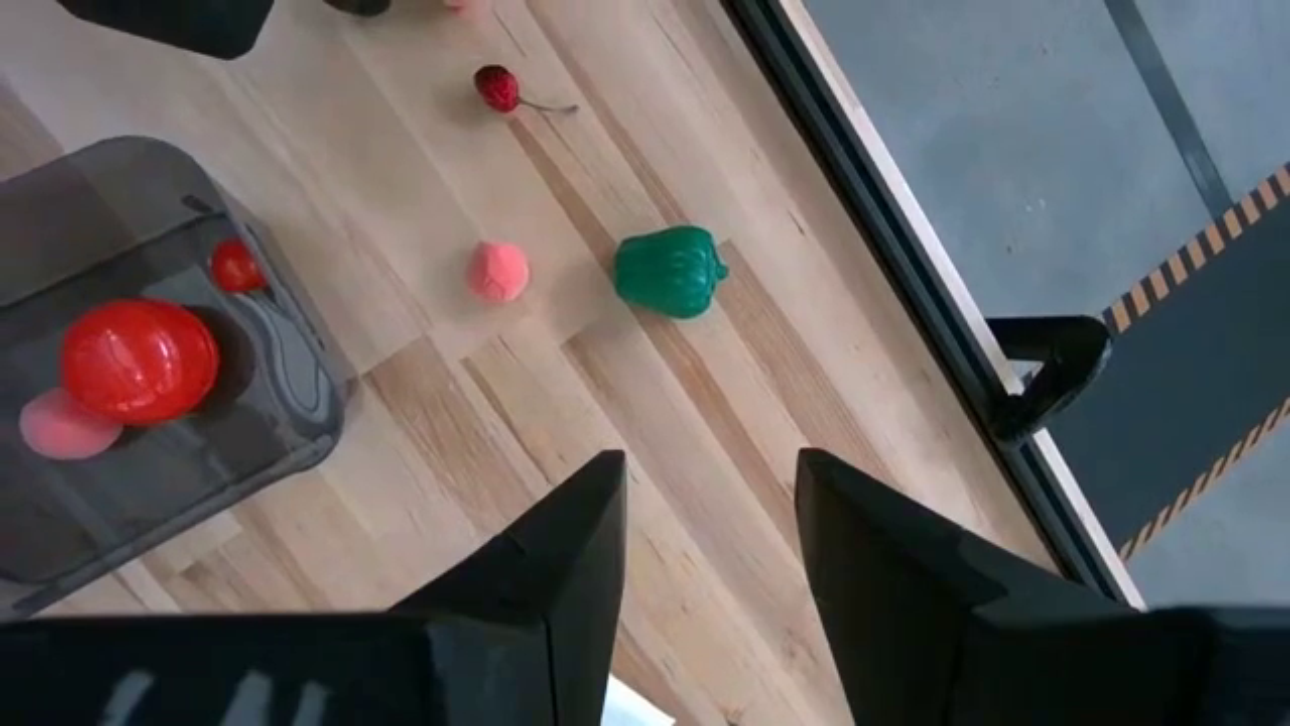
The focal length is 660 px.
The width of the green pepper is 5.8 cm.
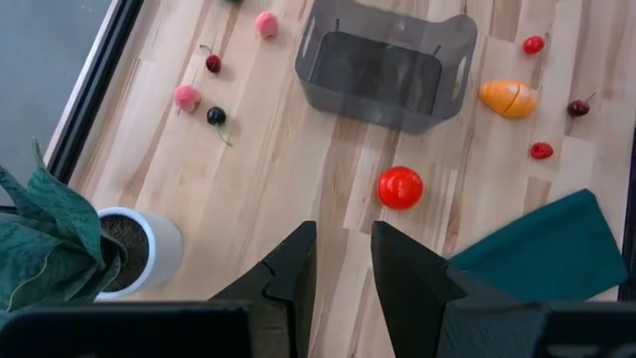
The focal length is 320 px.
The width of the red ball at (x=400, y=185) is 5.5 cm.
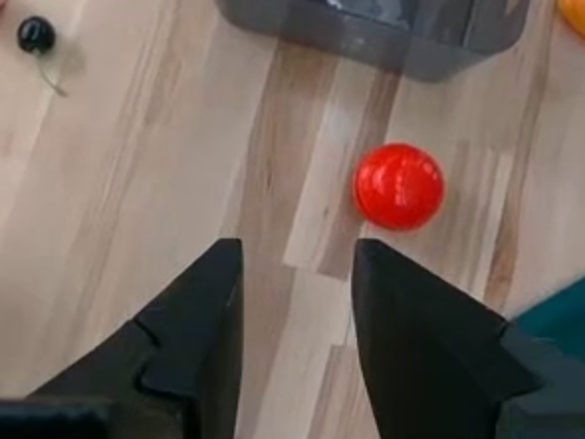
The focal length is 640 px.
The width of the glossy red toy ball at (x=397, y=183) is 5.4 cm.
